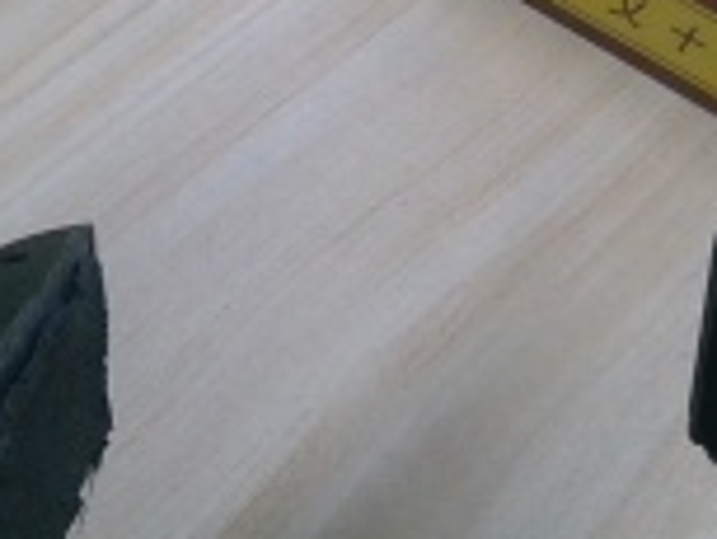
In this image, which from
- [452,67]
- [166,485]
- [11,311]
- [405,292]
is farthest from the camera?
[452,67]

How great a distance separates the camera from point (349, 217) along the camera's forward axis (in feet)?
0.54

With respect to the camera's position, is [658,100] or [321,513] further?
[658,100]

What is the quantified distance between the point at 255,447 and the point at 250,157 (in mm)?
50

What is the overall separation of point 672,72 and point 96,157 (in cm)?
10.4

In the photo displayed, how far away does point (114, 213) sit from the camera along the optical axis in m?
0.16

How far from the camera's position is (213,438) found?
14.3 cm

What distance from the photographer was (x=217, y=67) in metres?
0.17

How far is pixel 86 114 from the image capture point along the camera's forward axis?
16.5cm

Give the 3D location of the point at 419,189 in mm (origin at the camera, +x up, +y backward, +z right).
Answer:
(13, -169, 10)

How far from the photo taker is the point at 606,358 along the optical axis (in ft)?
0.53

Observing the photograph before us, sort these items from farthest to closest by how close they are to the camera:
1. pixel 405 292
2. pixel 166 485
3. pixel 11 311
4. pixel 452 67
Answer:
1. pixel 452 67
2. pixel 405 292
3. pixel 166 485
4. pixel 11 311

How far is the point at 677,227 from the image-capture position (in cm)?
17.5

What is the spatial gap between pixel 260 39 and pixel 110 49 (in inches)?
1.04

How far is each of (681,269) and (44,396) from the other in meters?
0.12

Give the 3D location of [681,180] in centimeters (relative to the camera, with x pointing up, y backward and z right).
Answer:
(1.6, -18.0, 5.6)

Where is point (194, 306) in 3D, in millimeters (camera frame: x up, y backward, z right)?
(-6, -152, -25)

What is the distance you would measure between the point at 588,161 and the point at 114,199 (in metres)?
0.08

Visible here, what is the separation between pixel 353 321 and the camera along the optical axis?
0.16 meters

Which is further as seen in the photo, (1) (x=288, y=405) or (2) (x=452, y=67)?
(2) (x=452, y=67)

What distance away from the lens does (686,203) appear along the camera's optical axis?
0.18m

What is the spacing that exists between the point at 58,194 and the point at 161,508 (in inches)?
2.07

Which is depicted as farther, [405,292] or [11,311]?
[405,292]
